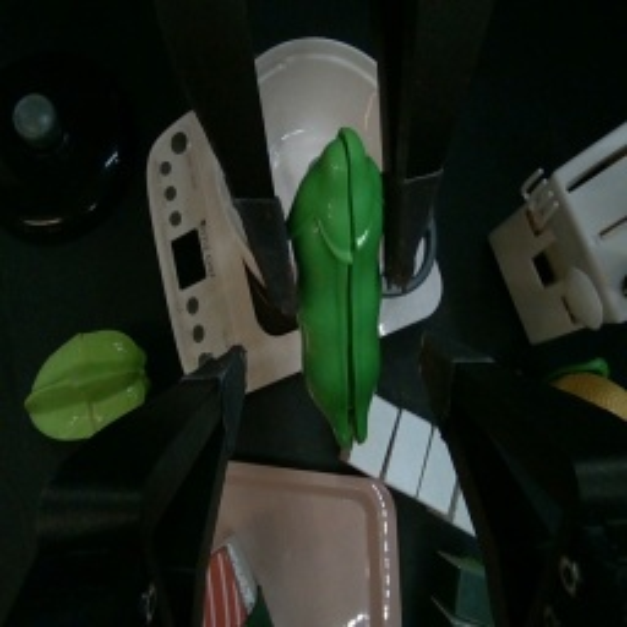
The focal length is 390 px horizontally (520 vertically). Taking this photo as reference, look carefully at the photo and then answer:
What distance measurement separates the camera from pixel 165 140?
0.840 ft

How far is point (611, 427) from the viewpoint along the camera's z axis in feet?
0.263

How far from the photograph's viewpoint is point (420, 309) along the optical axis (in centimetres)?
24.5

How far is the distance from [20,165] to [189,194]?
0.116 m

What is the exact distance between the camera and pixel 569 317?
0.234 metres

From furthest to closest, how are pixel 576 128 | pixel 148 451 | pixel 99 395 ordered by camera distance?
1. pixel 576 128
2. pixel 99 395
3. pixel 148 451

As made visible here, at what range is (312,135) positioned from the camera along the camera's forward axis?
0.242 metres

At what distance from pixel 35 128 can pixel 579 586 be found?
0.316m

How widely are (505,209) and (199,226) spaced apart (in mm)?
237

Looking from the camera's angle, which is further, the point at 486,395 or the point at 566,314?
the point at 566,314

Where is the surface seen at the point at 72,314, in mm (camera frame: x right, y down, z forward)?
(-163, 2, 256)

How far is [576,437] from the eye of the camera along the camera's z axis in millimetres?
78

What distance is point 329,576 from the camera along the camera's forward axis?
0.801 feet

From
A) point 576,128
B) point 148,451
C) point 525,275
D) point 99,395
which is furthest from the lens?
point 576,128

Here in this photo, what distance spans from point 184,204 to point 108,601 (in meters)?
0.210

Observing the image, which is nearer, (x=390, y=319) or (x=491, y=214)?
(x=390, y=319)

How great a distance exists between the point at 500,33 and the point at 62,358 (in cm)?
40.2

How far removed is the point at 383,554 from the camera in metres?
0.246

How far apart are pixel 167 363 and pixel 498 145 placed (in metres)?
0.292

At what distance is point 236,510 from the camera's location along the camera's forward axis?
0.809 ft

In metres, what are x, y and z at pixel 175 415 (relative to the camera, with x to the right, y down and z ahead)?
(-0.035, 0.019, 0.094)

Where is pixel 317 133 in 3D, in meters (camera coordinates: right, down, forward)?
(0.001, -0.084, 0.241)
